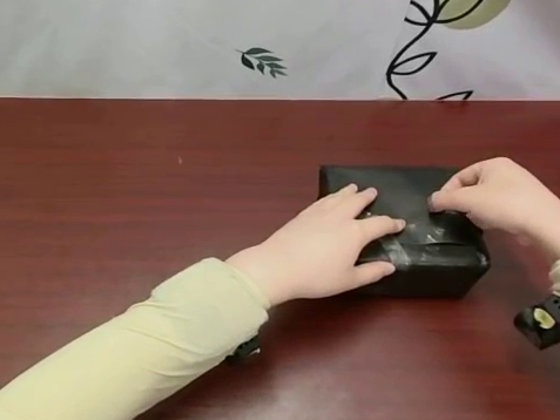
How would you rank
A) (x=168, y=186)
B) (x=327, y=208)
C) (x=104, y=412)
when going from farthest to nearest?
(x=168, y=186) > (x=327, y=208) > (x=104, y=412)

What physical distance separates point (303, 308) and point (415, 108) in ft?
1.148

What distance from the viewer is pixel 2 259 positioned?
1.688ft

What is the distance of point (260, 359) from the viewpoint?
18.29 inches

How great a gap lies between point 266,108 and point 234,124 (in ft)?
0.183

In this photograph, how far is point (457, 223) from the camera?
0.482 meters

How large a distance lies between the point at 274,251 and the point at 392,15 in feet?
1.124

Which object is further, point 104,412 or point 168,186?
point 168,186

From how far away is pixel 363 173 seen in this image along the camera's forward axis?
0.519 meters

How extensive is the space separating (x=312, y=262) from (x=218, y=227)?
0.579 feet

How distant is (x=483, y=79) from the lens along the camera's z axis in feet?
2.152

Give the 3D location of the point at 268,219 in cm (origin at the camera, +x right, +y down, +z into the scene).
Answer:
(-1.3, 1.0, 55.9)

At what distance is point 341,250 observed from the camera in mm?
407

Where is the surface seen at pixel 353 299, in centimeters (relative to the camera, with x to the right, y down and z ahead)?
(6.6, 8.9, 51.2)

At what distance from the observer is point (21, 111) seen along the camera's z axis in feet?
2.172

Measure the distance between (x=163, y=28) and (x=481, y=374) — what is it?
484 mm

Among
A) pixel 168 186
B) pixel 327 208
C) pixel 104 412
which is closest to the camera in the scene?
pixel 104 412

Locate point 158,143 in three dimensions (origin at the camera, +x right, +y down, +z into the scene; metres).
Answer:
(-0.144, -0.088, 0.629)

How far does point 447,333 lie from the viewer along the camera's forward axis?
0.494 meters

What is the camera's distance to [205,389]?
17.72 inches

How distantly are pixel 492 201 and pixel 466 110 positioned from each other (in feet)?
1.038
